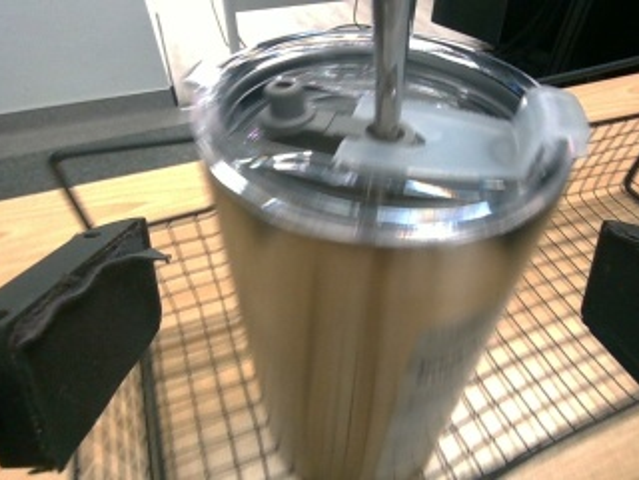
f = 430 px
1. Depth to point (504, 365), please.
0.230 meters.
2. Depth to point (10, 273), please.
0.284 meters.
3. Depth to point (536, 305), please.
0.256 meters.
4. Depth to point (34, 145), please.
1.438 meters.
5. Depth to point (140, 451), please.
0.207 meters.
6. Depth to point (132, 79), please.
1.503 meters.
